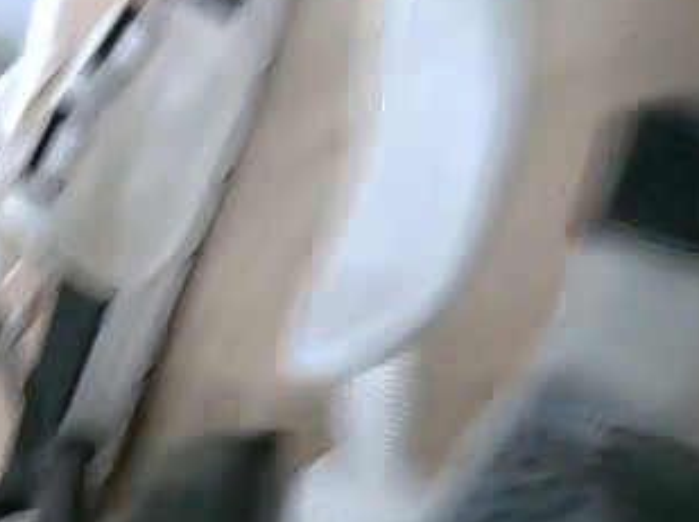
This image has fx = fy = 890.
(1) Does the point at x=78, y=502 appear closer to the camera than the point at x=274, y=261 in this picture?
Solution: Yes.
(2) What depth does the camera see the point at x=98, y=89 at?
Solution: I'd say 291mm.
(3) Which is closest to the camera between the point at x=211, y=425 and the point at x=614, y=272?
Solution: Going with the point at x=614, y=272.
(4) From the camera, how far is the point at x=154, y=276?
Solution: Depth: 315mm.
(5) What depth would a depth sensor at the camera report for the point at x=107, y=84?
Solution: Roughly 292mm.
